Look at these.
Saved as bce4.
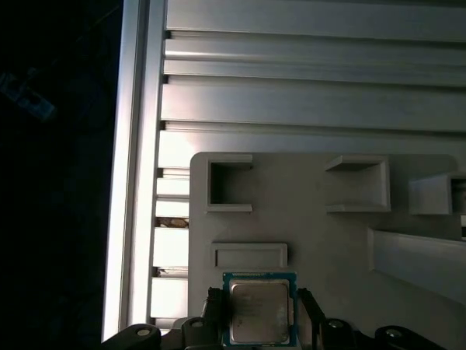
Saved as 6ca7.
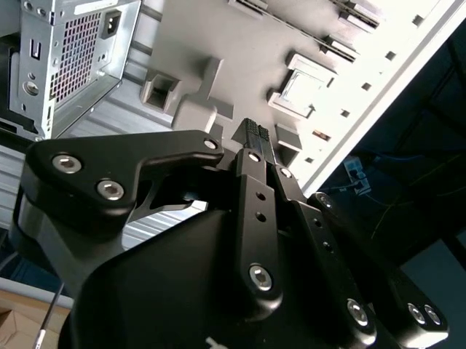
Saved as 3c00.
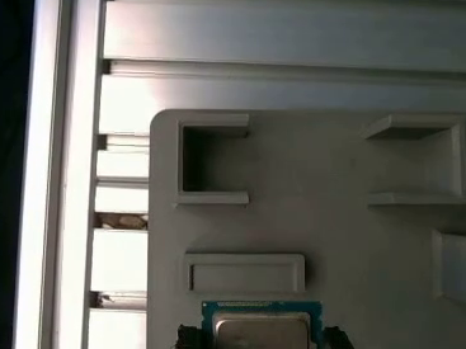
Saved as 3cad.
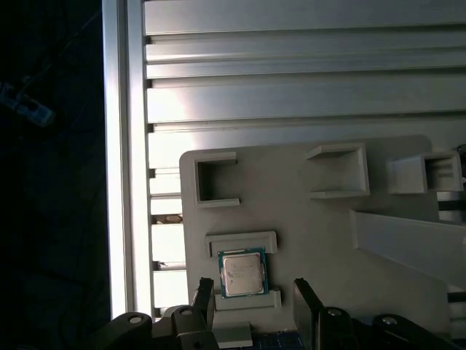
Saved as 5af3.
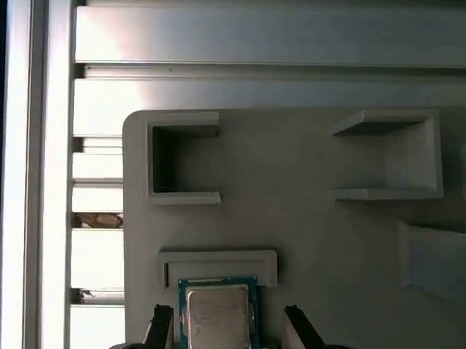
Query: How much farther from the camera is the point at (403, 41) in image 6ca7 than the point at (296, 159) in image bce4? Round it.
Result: 7 centimetres
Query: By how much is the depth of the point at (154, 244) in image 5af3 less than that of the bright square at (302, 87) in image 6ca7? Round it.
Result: 13 centimetres
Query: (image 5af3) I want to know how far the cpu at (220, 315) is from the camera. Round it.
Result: roughly 19 centimetres
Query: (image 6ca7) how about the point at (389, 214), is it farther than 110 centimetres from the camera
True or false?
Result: true
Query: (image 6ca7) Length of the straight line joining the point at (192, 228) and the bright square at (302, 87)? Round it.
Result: roughly 29 centimetres
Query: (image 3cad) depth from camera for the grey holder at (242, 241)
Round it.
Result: roughly 23 centimetres
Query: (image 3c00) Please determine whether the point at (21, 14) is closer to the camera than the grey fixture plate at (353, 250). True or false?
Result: false
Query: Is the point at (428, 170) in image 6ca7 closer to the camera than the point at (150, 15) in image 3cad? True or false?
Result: false
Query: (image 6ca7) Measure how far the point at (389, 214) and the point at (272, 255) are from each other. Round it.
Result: roughly 169 centimetres
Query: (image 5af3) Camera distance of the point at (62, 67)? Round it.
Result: roughly 20 centimetres
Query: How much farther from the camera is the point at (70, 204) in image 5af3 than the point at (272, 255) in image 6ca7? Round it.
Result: 13 centimetres
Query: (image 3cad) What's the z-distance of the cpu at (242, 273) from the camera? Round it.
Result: roughly 23 centimetres
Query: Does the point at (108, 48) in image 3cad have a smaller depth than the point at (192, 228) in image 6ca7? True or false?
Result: false
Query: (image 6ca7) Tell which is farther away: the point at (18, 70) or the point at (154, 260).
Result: the point at (18, 70)
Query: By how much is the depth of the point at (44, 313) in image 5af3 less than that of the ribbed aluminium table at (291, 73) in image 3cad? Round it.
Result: 6 centimetres
